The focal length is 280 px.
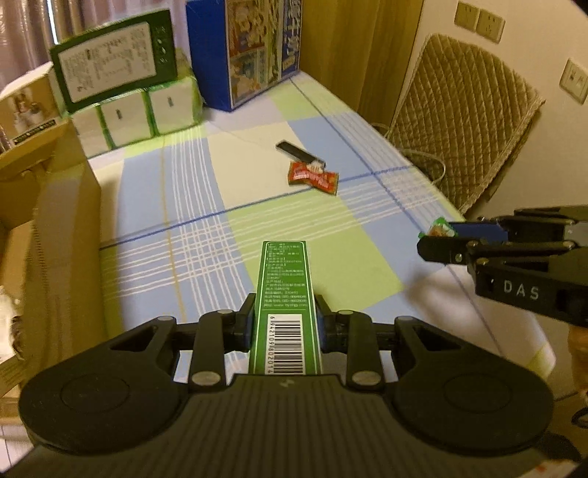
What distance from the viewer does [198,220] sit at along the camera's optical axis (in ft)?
1.053

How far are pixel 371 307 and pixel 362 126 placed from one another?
355 millimetres

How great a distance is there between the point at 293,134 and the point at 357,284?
283 mm

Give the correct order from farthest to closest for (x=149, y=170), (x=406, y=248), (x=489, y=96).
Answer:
1. (x=489, y=96)
2. (x=149, y=170)
3. (x=406, y=248)

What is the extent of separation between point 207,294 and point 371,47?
0.848 metres

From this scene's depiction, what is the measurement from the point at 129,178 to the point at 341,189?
1.033 ft

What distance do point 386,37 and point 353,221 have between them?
0.743 meters

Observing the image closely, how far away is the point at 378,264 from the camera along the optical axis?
294 mm

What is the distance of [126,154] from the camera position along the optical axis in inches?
15.62

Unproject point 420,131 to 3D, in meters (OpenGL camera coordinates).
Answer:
(0.443, 0.335, -0.788)

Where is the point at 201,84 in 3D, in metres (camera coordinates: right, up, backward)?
(-0.163, 0.285, -0.453)

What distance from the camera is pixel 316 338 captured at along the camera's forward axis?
11.0 cm

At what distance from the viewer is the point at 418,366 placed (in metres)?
0.061

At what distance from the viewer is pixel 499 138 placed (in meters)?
0.533

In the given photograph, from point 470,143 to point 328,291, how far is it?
682 millimetres

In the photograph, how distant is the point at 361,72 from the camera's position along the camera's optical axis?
2.482 feet

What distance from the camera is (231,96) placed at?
1.494 feet

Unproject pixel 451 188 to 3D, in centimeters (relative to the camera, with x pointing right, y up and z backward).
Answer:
(51.5, 13.7, -73.5)

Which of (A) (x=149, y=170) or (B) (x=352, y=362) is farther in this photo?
(A) (x=149, y=170)

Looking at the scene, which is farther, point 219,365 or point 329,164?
point 329,164

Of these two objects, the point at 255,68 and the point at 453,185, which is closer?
the point at 255,68

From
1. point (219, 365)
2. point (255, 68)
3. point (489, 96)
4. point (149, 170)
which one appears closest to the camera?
point (219, 365)

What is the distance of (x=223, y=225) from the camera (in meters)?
0.319
